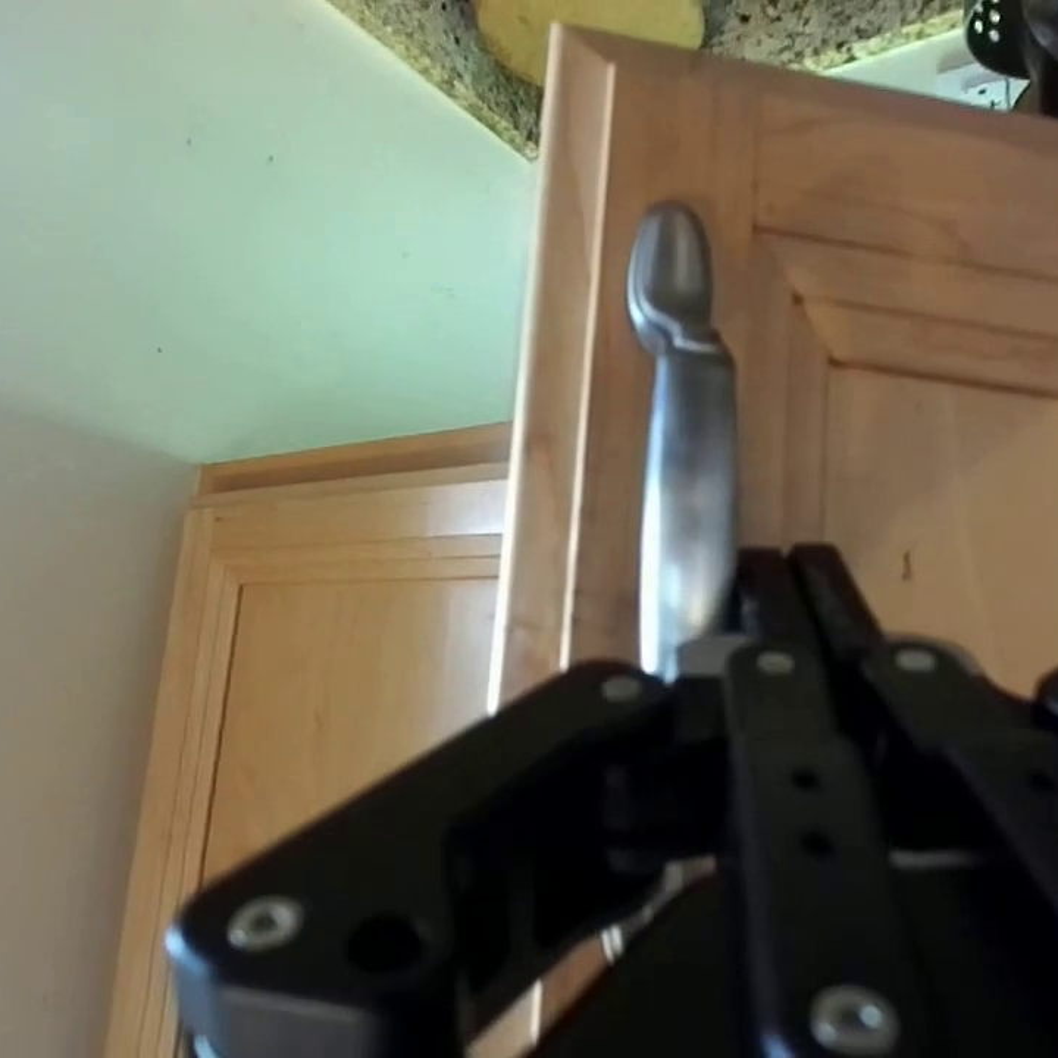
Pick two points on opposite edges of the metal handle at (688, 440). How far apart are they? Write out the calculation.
True size ≈ 1.3 cm
Edge pixels: (649, 442), (738, 438)
Size in the image = √((738 − 649)² + (442 − 438)²) = 89 px
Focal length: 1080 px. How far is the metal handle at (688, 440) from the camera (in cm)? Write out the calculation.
Distance from the camera = focal length × true size / size in the image = 1080 × 1.3 / 89 = 15.8 cm
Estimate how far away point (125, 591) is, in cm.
67.2
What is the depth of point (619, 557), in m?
0.17
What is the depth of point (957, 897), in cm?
9.2
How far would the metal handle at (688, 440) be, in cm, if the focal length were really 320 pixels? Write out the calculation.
Distance from the camera = focal length × true size / size in the image = 320 × 1.3 / 89 = 4.7 cm
